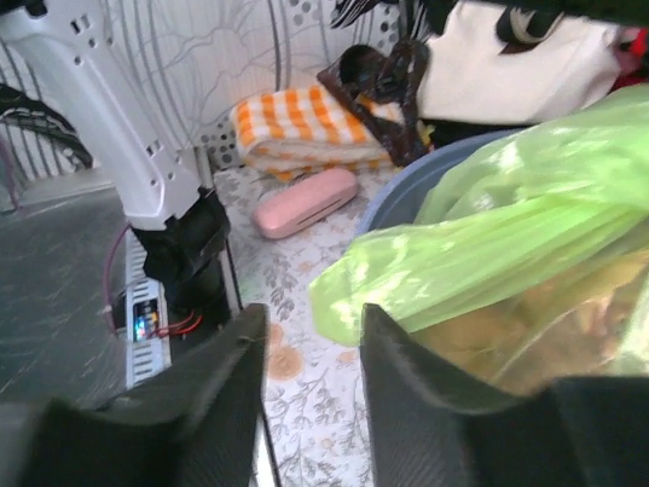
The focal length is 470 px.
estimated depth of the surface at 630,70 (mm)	609
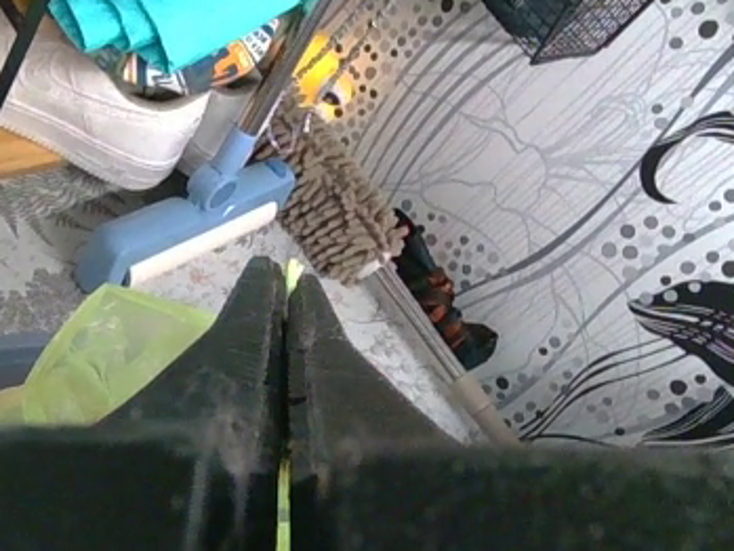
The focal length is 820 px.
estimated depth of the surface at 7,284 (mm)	611
